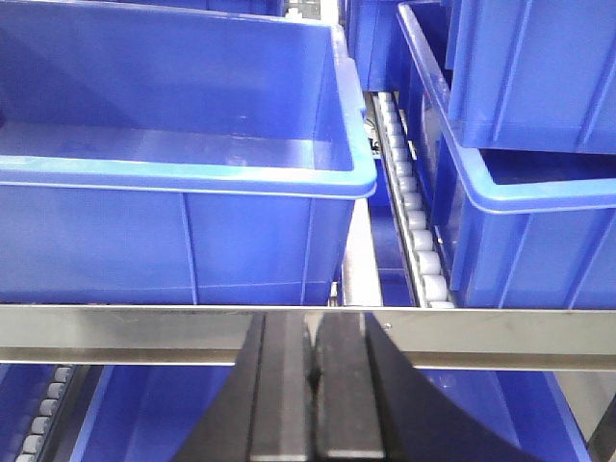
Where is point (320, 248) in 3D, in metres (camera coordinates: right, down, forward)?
(0.011, 0.030, 0.415)

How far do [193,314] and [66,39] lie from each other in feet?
1.31

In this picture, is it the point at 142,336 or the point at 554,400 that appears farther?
the point at 554,400

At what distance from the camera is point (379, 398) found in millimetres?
84

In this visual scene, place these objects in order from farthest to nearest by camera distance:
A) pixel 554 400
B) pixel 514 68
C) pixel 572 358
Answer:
pixel 554 400 > pixel 572 358 > pixel 514 68

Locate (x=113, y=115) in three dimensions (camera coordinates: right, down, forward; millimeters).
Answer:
(-271, -139, 666)

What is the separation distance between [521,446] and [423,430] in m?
0.90

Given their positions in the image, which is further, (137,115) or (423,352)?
(137,115)

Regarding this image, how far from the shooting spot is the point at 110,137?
2.173ft

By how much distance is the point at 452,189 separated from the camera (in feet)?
1.54

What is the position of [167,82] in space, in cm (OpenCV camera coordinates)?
(-18.8, -17.9, 64.3)

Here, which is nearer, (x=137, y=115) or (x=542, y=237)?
(x=542, y=237)

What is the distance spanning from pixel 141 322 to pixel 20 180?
0.17 meters

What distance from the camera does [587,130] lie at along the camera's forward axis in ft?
1.27

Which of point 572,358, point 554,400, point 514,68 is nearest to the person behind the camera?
point 514,68

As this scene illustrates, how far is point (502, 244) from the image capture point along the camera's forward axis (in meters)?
0.41

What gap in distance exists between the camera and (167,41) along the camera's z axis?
612 millimetres

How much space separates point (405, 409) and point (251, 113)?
0.63 m

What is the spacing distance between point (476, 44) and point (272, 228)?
0.21 metres

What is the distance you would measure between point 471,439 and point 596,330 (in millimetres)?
487

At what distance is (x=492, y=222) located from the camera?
1.277 ft

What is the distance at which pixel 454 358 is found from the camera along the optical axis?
49.4 centimetres

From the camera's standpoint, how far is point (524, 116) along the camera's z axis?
1.282 ft
